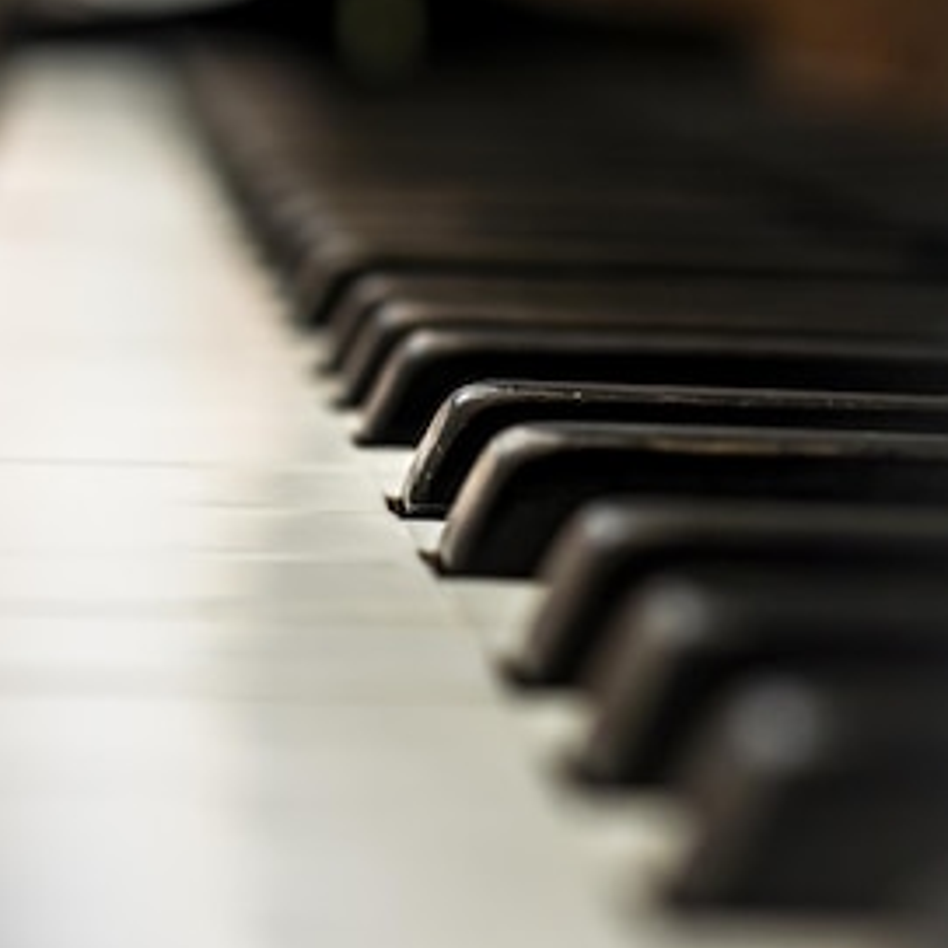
Q: In this image, is the black key @ (585, 271) over 720 mm away from the camera? Answer yes or no.
A: No.
Q: Depth to the surface at (799, 774), please. Report lengths in millimeters.
A: It's about 307 mm away.
Q: So is the surface at (225, 816) further from the camera than 500 mm, would you say? Answer yes or no.
A: No.
Q: I'm wondering how far the black key @ (585, 271) is from the surface at (225, 816). Report lengths in millimeters.
A: Somewhere around 192 mm.
Q: If I'm looking through this camera, how far away is the surface at (505, 918), in millimeters?
A: That's 310 mm.
Q: How far into the scene is the surface at (173, 715), counting from the camera, in millimeters?
A: It's about 346 mm away.
